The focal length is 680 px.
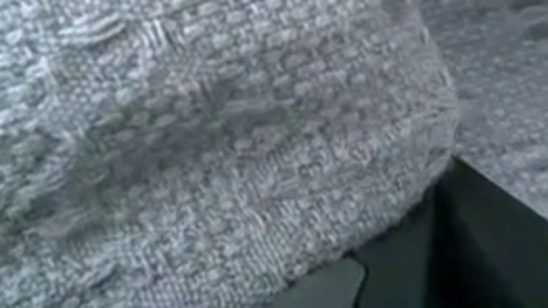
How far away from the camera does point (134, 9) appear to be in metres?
0.074

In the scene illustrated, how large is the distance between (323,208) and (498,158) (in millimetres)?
41

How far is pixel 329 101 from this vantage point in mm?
82

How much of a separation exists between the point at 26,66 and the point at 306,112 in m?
0.031

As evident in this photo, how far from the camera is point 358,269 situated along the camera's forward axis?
0.226ft

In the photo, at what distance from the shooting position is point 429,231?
0.079 metres

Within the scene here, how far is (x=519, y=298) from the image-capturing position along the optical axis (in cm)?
6.3

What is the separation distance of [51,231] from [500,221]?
51 mm

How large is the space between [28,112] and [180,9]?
0.019m

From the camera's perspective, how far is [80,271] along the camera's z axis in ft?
0.271

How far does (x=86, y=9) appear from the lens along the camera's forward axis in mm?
73

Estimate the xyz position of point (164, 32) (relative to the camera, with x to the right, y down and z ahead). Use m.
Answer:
(-0.012, -0.013, 0.075)

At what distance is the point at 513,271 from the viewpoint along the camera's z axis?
67 mm

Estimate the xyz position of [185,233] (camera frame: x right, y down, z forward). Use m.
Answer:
(-0.010, 0.009, 0.082)

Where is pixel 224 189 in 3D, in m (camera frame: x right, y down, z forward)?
(-0.005, 0.004, 0.083)

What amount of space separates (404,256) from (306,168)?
0.017 m

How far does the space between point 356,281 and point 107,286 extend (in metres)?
0.031

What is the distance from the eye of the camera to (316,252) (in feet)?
0.263
